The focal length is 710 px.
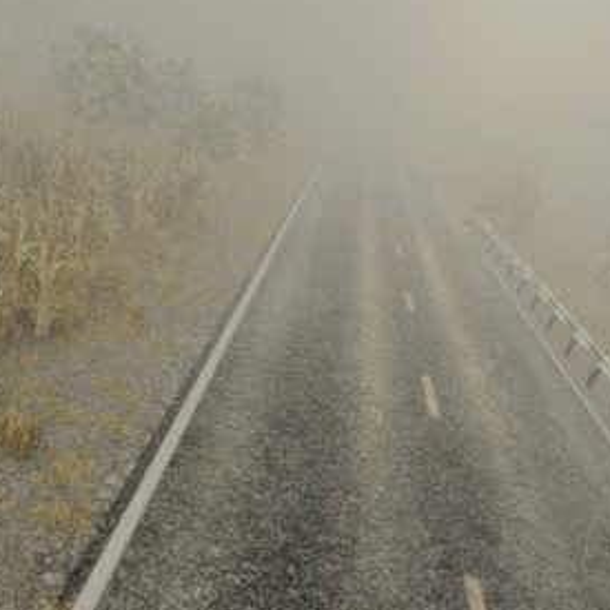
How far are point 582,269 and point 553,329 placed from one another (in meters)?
12.8

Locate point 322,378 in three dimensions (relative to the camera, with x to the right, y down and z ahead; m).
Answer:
(0.22, 1.25, 11.75)

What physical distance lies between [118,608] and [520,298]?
20.3m

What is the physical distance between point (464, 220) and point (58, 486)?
31.9 metres

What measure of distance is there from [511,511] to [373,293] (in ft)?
28.6

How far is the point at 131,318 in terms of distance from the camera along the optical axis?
1186cm

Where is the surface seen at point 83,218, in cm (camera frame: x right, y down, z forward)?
(-377, -142, 1169)

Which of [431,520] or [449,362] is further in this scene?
[449,362]

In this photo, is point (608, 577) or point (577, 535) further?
point (577, 535)

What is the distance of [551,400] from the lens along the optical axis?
14.7 meters

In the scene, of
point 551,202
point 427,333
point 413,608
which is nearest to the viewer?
point 413,608

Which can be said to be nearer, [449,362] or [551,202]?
[449,362]

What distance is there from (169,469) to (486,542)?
152 inches

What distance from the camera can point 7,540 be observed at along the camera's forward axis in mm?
6131

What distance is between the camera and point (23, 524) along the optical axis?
640 centimetres

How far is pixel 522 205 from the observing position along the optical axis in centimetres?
3466

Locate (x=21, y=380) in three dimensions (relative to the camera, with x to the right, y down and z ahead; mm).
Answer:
(-3740, 996, 8798)

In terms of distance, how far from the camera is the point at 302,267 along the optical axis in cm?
1821

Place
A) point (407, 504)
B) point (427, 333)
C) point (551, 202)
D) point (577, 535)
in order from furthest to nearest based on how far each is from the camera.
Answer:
point (551, 202) > point (427, 333) > point (577, 535) > point (407, 504)

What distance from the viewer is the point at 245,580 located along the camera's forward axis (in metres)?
6.49
